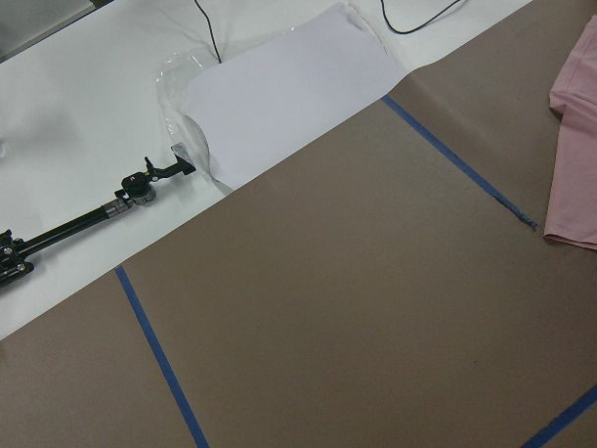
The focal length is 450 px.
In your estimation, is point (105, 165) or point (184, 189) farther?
point (105, 165)

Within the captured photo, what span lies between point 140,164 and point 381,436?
0.558 metres

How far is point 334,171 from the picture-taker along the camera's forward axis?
56.2 centimetres

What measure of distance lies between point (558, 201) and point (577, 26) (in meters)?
0.281

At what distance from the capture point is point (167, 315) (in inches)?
20.02

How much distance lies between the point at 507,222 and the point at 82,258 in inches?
23.08

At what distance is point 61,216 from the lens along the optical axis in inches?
28.61

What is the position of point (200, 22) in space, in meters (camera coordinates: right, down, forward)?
(-0.193, -0.398, 0.902)

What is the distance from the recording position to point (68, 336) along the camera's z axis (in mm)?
516

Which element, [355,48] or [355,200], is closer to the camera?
[355,200]

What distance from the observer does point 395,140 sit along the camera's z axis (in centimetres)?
56.9

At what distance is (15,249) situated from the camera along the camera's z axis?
2.179ft

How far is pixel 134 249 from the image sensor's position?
67.6cm

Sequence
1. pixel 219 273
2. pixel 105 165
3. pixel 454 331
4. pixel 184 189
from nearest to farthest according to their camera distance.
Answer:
pixel 454 331 < pixel 219 273 < pixel 184 189 < pixel 105 165

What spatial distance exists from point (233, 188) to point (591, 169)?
465 mm

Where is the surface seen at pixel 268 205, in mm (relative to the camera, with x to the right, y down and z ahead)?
(-37, -22, 555)

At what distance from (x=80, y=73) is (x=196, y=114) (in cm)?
29.6

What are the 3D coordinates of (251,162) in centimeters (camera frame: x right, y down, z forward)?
(-7.3, -9.5, 70.9)

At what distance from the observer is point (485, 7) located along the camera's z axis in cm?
80.7

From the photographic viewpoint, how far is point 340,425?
1.393 feet

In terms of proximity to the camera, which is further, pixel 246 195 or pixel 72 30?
pixel 72 30

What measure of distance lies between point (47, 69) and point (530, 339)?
96.6 centimetres

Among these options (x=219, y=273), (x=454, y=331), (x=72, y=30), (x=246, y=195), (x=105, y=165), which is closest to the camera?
(x=454, y=331)
